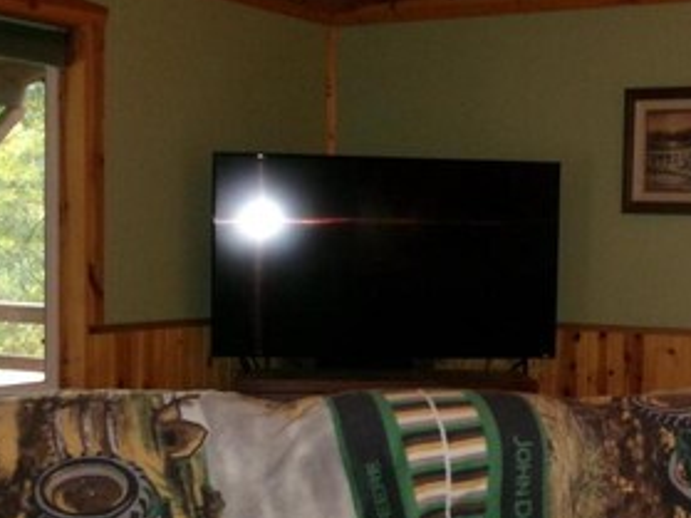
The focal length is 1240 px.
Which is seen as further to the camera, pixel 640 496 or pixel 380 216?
pixel 380 216

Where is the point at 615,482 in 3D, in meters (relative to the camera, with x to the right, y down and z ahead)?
(0.52, 0.43, 2.35)

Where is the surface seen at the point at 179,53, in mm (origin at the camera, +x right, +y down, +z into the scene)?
(-703, -877, 5453)

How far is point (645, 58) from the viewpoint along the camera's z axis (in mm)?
5502

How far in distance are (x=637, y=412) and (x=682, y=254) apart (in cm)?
315

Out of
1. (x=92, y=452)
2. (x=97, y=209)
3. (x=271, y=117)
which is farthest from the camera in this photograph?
(x=271, y=117)

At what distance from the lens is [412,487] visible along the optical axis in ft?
7.44

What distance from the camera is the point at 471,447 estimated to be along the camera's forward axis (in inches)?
90.6

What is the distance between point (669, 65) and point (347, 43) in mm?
1691

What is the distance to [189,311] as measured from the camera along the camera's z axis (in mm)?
5552

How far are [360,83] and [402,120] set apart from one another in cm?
31

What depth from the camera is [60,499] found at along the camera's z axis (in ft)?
7.29

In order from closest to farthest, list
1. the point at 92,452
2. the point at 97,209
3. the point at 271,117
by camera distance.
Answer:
the point at 92,452 → the point at 97,209 → the point at 271,117

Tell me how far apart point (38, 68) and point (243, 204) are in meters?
0.98

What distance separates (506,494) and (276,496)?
43cm

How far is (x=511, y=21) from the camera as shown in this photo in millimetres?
5859

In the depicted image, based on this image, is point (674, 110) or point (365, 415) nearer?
point (365, 415)

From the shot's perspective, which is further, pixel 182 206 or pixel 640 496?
pixel 182 206

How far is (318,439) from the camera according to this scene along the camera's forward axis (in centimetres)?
227

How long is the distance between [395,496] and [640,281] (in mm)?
3507

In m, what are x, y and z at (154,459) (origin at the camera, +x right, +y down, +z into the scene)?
(-0.34, 0.36, 2.24)

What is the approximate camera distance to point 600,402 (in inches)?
96.4

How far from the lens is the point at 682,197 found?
5.38 m
